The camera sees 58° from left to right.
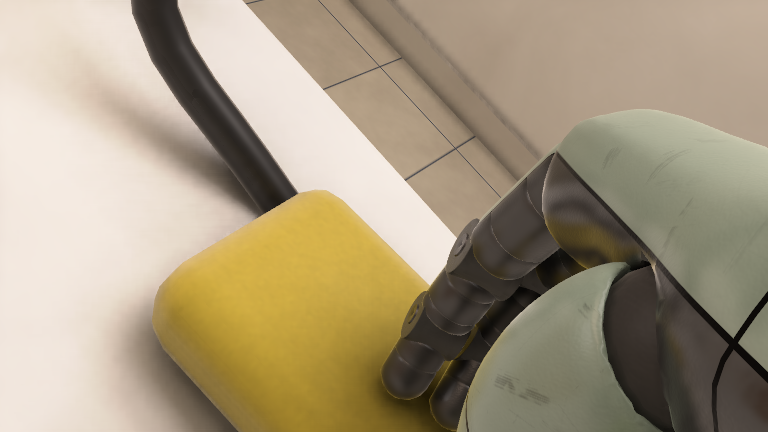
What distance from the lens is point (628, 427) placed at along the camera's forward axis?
8.4 cm

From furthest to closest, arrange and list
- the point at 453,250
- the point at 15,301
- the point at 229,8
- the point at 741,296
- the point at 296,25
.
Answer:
the point at 296,25, the point at 229,8, the point at 15,301, the point at 453,250, the point at 741,296

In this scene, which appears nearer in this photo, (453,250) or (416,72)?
(453,250)

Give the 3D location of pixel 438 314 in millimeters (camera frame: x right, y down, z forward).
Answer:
(14, 25, 178)

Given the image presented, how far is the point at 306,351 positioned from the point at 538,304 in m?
0.108

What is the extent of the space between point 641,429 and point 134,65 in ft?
0.804

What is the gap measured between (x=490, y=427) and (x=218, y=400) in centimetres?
11.7

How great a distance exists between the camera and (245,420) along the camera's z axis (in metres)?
0.190

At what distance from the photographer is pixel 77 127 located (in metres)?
0.244

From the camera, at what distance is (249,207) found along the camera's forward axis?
0.261 meters

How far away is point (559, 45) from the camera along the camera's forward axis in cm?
165.3

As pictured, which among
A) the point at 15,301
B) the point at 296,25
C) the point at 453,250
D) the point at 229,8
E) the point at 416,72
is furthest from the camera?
the point at 416,72

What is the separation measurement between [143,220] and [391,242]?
100mm

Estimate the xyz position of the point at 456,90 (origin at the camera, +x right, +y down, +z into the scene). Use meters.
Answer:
(0.196, -0.339, 1.859)

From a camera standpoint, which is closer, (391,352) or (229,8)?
(391,352)

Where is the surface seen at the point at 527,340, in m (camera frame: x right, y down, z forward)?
(0.020, 0.017, 0.094)

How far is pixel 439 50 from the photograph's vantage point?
185.9cm

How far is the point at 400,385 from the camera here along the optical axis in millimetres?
185

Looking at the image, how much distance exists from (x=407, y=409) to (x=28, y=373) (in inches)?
4.18

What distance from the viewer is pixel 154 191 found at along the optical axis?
9.63 inches

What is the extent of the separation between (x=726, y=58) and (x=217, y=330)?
4.980 ft

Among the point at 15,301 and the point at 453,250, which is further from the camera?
the point at 15,301

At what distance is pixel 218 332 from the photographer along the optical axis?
188 millimetres
